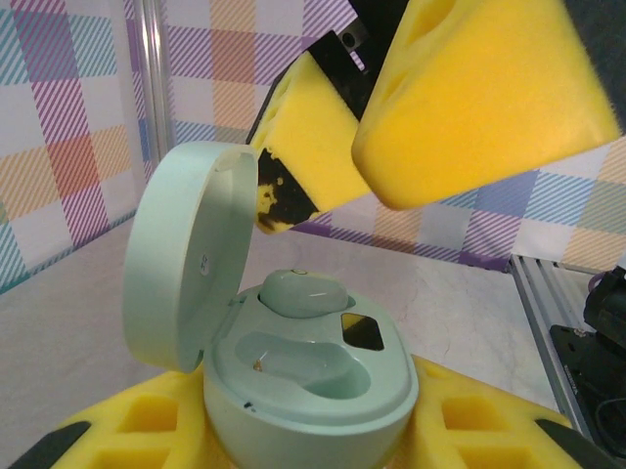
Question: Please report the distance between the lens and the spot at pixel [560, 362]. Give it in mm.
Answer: The spot at pixel [560, 362] sits about 478 mm away.

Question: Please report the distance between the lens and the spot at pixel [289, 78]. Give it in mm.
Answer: The spot at pixel [289, 78] sits about 134 mm away.

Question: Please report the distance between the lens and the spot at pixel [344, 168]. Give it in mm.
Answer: The spot at pixel [344, 168] sits about 131 mm away.

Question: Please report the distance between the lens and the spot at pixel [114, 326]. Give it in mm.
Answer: The spot at pixel [114, 326] sits about 479 mm away.

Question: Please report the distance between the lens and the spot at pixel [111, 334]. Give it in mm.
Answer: The spot at pixel [111, 334] sits about 466 mm away.

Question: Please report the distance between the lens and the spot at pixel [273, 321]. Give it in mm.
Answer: The spot at pixel [273, 321] sits about 81 mm away.

